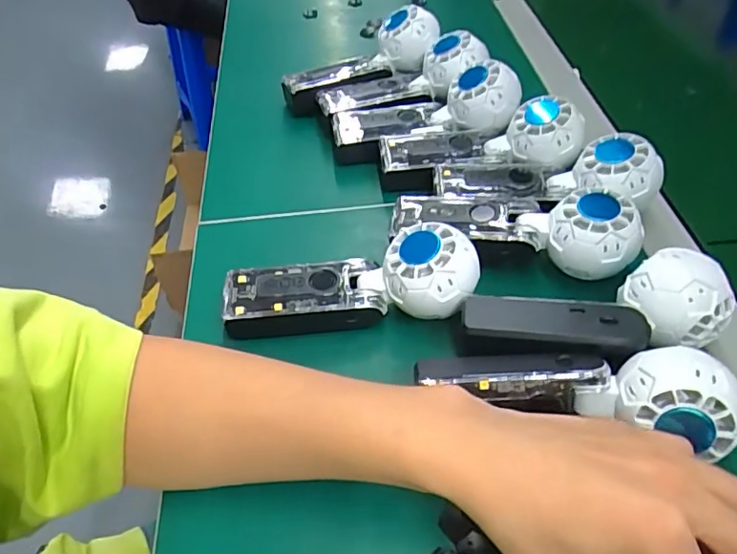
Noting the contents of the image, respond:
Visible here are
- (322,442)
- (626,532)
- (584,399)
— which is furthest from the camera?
(584,399)

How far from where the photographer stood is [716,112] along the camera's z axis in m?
1.268

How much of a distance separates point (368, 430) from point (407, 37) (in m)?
0.410

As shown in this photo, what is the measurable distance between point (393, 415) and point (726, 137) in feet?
4.760

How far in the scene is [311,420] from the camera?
26.4 centimetres

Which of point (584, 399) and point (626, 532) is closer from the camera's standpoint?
point (626, 532)

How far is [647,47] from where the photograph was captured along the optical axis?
3.478 feet

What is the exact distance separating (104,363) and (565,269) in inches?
11.71

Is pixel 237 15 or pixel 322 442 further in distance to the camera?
pixel 237 15

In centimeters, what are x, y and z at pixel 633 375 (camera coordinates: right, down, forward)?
(14.3, 5.3, 29.8)

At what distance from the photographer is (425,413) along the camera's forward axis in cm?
25.9

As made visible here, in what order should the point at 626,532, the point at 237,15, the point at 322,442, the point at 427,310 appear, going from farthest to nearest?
the point at 237,15, the point at 427,310, the point at 322,442, the point at 626,532

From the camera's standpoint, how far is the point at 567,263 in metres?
0.379

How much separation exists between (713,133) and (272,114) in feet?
3.641

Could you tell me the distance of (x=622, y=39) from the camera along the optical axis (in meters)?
1.011

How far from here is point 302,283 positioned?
0.368 metres

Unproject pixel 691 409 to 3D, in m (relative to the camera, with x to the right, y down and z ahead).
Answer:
(0.164, 0.067, 0.279)

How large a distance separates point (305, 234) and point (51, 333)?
0.212 m

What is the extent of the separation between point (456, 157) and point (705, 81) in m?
1.065

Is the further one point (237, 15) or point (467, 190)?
point (237, 15)

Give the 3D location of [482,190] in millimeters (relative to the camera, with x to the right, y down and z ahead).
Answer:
(86, -65, 417)

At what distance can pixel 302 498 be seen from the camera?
12.21 inches

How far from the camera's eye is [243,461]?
0.285 meters
